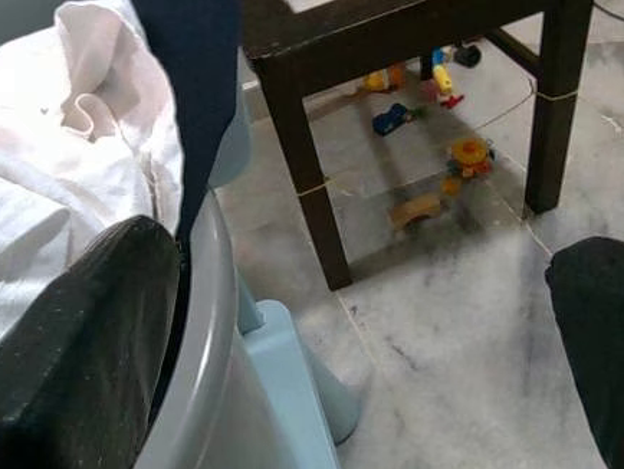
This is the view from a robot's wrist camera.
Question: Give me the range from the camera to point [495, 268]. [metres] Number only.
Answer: 0.870

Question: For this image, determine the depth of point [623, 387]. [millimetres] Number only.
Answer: 78

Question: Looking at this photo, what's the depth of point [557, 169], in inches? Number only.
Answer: 33.5

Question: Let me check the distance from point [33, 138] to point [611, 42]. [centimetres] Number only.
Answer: 117.6

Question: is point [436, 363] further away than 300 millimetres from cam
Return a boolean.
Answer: true

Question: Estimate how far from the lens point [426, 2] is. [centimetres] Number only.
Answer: 57.7

